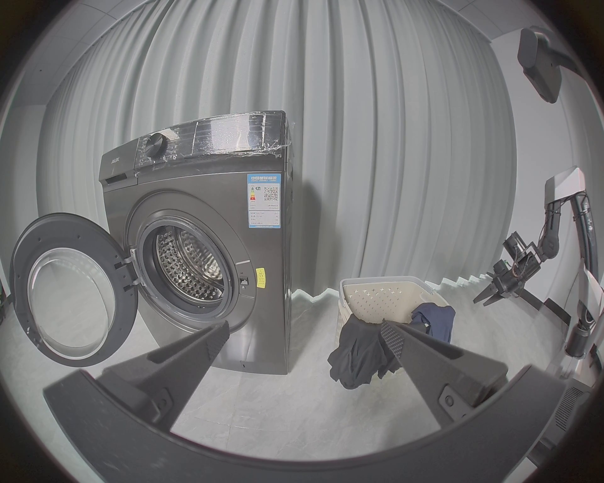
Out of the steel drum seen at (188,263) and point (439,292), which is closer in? steel drum seen at (188,263)
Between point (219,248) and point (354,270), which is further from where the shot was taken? point (354,270)
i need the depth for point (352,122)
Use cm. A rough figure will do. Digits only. 75
